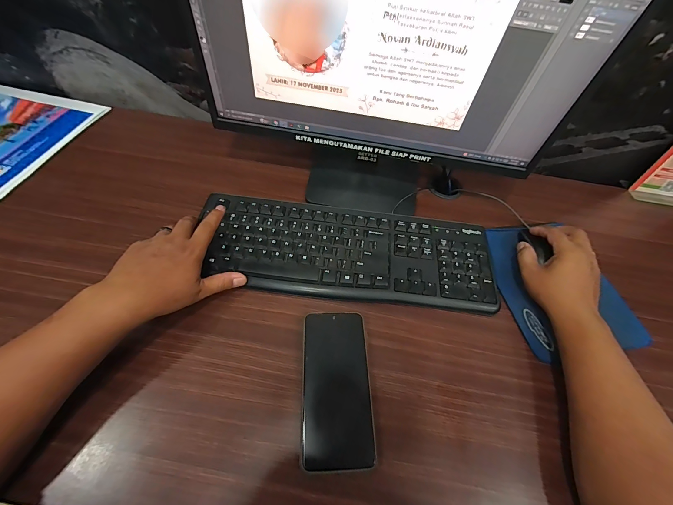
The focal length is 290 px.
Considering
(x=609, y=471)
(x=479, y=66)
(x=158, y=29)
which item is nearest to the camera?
(x=609, y=471)

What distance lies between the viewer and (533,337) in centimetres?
38.7

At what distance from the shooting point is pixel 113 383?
0.33 meters

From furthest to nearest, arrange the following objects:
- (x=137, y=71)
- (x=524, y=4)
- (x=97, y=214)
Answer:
(x=137, y=71)
(x=97, y=214)
(x=524, y=4)

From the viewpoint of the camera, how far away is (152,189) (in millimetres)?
469

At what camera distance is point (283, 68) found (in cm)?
38.4

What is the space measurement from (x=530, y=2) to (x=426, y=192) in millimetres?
275

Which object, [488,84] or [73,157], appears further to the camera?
[73,157]

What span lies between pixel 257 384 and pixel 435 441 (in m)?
0.21

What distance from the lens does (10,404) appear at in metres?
0.25

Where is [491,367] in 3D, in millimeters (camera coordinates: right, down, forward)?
(193, 142, 363)

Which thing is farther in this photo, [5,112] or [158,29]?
[5,112]

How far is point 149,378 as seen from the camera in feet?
1.09

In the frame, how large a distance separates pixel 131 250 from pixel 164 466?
22.8 cm

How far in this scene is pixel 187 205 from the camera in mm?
478

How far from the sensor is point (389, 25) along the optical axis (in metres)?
0.33

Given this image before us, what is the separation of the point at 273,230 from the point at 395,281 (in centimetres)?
19.1

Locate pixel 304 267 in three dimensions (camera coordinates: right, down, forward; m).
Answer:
(-0.045, 0.021, 0.405)

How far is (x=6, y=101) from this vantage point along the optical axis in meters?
0.58

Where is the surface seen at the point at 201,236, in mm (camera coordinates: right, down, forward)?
(-171, -20, 370)

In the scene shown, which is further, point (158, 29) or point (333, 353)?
point (158, 29)

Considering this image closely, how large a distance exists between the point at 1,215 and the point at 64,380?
1.150ft

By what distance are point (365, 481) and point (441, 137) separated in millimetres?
439
